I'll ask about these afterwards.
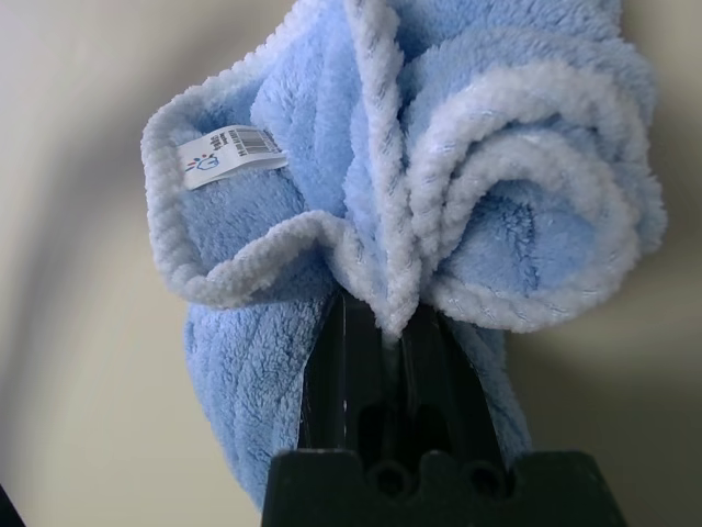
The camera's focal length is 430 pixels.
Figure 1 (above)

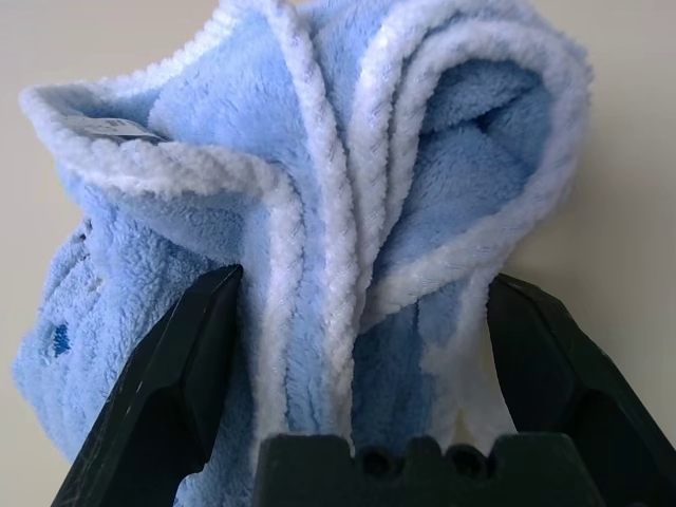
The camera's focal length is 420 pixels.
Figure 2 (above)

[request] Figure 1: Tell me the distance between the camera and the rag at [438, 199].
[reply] about 0.09 meters
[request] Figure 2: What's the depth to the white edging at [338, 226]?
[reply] about 0.09 meters
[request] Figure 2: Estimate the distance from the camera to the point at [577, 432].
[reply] about 0.08 meters
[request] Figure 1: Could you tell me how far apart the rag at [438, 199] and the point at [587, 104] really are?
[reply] about 0.03 meters
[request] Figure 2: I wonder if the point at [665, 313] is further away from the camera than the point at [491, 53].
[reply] yes
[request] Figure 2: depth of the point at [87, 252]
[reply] about 0.12 meters
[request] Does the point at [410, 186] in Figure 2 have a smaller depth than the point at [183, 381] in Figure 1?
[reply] yes
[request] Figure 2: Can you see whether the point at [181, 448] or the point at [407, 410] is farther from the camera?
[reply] the point at [407, 410]
